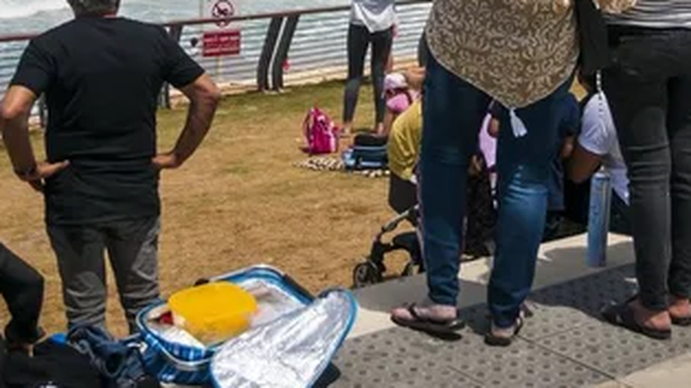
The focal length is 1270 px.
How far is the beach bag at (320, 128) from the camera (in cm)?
938.3
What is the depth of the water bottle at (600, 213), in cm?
452.7
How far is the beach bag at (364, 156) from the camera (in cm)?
864.5
